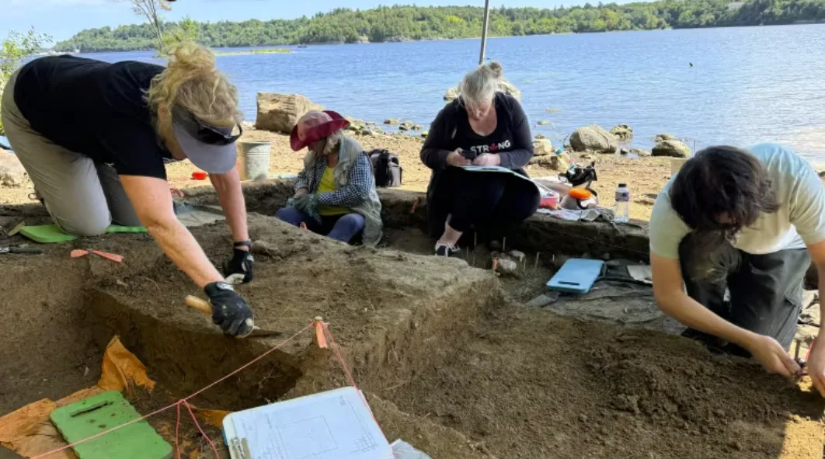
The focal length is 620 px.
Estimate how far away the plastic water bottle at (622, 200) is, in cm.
462.1
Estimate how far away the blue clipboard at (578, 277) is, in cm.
385.4
